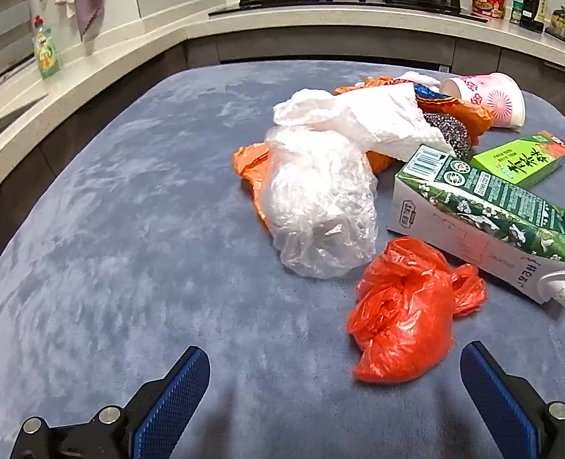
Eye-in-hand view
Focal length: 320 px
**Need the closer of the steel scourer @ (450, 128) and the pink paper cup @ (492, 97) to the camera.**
steel scourer

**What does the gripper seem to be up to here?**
It seems to be about to pick up the crumpled red plastic bag, perhaps to clear up the clutter.

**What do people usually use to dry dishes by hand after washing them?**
A dish towel

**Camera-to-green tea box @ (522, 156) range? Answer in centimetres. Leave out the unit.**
20.9

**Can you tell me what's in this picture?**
A gripper reaches over a blue-grey surface in a kitchen, where crumpled plastic bags, a white tissue, a green carton, a paper cup and other odds and ends are piled up.

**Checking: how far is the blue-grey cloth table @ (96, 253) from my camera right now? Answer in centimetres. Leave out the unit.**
22.0

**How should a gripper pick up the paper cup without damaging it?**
Grip it gently around the sides, since a paper cup crushes easily.

